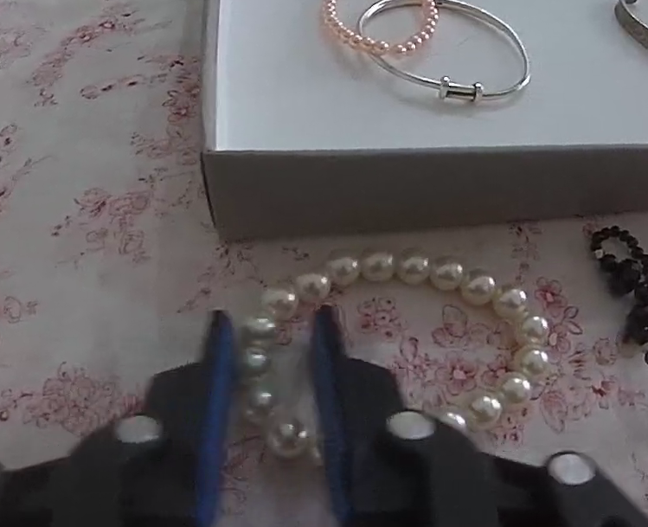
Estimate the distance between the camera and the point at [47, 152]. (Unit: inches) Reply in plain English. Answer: That's 6.4 inches.
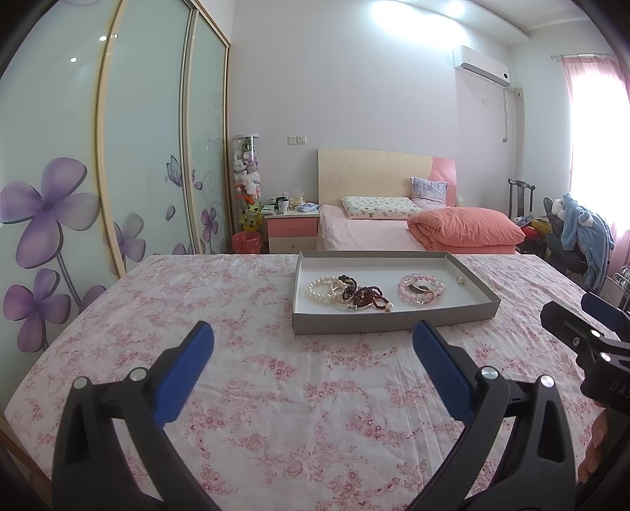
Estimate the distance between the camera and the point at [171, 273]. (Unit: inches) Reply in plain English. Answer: That's 18.3 inches.
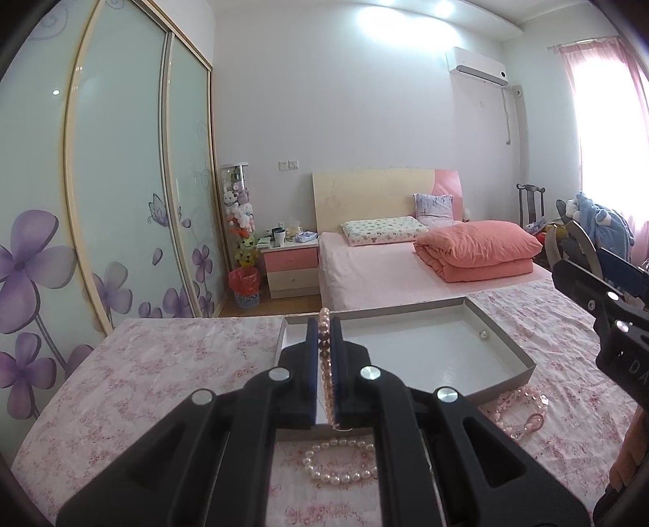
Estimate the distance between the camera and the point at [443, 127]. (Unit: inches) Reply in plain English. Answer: That's 81.4 inches.
